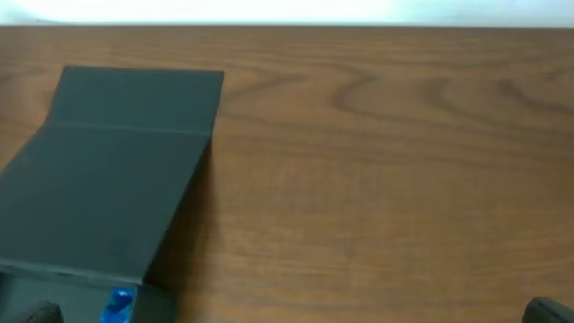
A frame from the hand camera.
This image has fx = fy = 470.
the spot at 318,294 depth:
0.420 m.
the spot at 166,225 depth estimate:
0.409 m.
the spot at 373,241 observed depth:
0.431 m.
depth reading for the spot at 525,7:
0.486 m.
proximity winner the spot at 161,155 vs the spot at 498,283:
The spot at 498,283.
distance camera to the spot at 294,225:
0.447 m.
